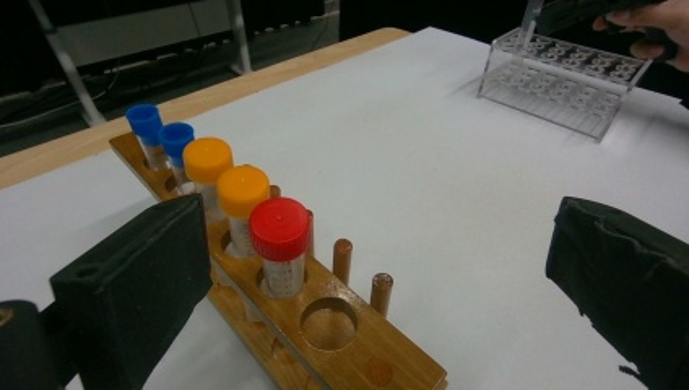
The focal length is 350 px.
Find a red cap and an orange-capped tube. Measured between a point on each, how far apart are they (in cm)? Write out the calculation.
Red cap: pixel (278, 218), depth ≈ 11.8 cm
Orange-capped tube: pixel (242, 182), depth ≈ 14.4 cm
Gap across the image ≈ 2.3 cm
Depth gap = 14.4 − 11.8 = 2.6 cm
Distance = √(gap across the image² + depth gap²) = √(2.3² + 2.6²) = 3.5 cm
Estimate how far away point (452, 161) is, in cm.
36.4
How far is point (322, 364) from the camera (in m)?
0.129
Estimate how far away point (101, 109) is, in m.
1.600
